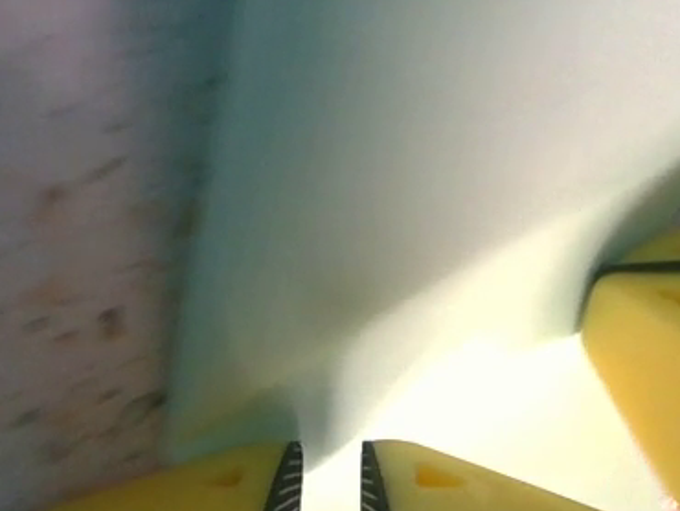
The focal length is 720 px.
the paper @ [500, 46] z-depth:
8.2 cm
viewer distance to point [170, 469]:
8.0 cm
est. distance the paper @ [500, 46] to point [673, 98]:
4.3 cm
